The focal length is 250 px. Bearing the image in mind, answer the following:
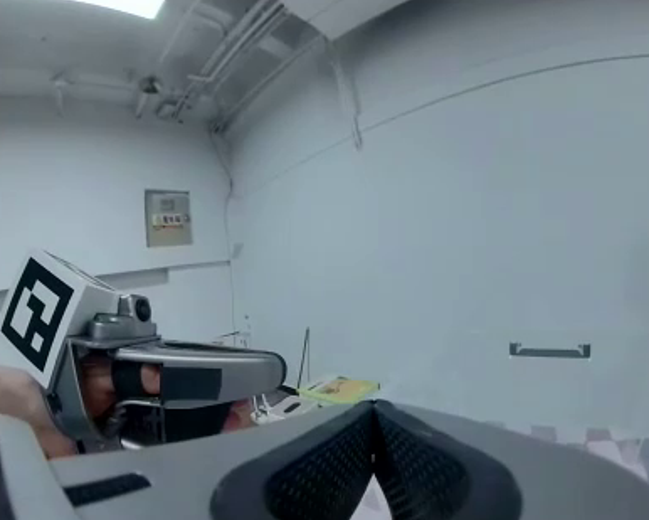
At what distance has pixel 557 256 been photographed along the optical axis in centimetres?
88.5

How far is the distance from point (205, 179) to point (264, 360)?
300.6 centimetres

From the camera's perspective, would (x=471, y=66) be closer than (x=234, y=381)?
No

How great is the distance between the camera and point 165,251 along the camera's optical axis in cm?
236.0

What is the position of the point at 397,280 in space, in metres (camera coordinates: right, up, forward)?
(0.448, -0.124, 1.516)

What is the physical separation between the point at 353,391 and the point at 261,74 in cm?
278.7

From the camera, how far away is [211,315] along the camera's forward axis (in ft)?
8.566

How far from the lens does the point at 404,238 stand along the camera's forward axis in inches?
57.78

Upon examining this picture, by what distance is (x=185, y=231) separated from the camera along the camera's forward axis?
251.9 centimetres

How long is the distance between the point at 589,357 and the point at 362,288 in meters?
1.423

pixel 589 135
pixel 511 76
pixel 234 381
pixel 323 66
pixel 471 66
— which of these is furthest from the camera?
pixel 323 66

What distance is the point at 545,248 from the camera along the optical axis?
0.924 m

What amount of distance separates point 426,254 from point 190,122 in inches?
111.28

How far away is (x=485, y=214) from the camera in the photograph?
3.706ft

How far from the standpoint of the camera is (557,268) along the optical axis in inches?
34.88

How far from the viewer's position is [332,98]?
1.794 meters

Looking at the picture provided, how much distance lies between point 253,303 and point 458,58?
8.759 feet

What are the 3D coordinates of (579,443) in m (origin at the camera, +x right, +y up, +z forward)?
(0.554, -0.415, 0.306)

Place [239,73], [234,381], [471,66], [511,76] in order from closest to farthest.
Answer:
[234,381] < [511,76] < [471,66] < [239,73]

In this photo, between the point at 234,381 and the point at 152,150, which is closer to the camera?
the point at 234,381

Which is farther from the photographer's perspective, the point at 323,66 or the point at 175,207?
the point at 175,207

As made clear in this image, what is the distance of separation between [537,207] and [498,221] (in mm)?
204

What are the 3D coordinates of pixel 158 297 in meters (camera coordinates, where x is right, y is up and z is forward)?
(-1.602, -0.327, 2.302)
